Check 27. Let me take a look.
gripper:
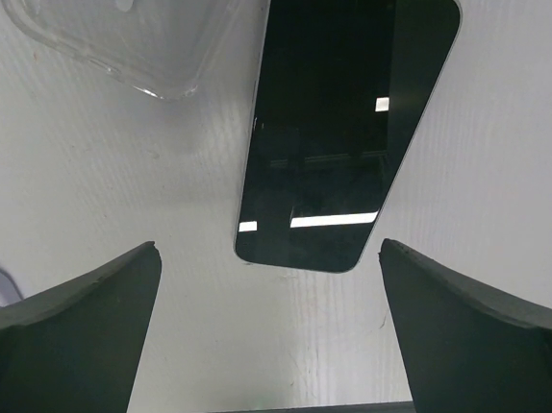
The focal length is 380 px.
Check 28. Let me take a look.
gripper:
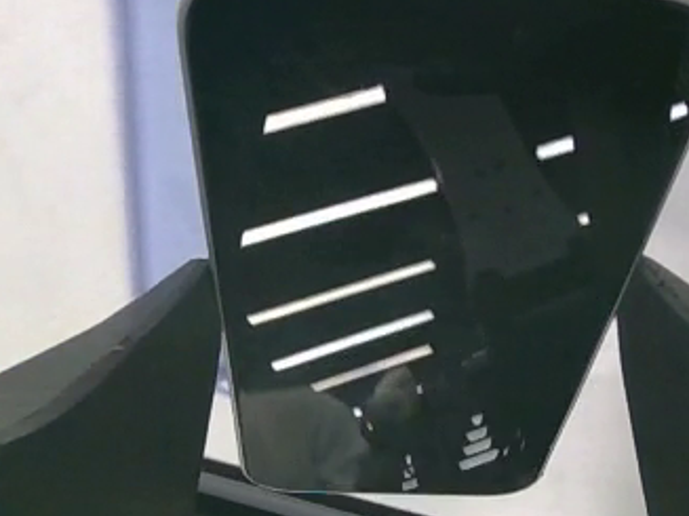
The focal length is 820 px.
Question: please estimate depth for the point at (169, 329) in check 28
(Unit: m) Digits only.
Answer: 0.118

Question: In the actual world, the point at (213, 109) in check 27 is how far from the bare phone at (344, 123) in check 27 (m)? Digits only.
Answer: 0.058

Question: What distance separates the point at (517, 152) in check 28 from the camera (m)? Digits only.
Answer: 0.120

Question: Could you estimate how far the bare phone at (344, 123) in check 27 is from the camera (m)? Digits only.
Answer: 0.164

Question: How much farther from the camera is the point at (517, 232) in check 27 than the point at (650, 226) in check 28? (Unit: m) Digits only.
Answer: 0.077

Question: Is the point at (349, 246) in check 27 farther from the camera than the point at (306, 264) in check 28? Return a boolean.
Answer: True

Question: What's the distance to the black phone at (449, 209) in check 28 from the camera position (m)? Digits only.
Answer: 0.131

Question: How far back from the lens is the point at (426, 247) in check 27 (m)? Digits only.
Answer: 0.215

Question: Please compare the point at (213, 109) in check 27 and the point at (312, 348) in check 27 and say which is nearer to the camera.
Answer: point at (213, 109) in check 27

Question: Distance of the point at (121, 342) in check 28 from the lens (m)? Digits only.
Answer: 0.106

